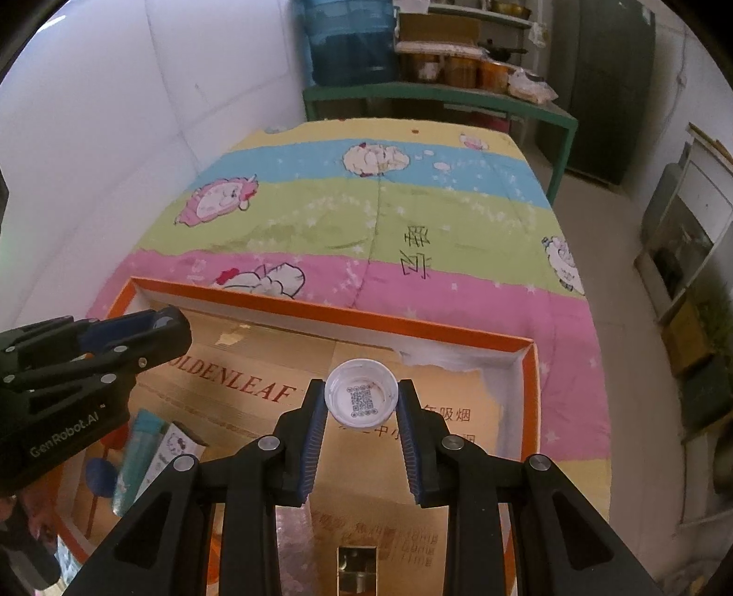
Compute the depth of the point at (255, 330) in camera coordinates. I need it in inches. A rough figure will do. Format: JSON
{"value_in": 7}
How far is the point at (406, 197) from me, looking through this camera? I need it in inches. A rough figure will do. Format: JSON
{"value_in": 11}
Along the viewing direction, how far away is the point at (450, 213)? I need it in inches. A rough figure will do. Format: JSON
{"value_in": 10}
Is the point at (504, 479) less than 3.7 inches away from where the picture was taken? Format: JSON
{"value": true}
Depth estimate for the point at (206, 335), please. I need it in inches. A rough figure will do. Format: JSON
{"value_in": 7}
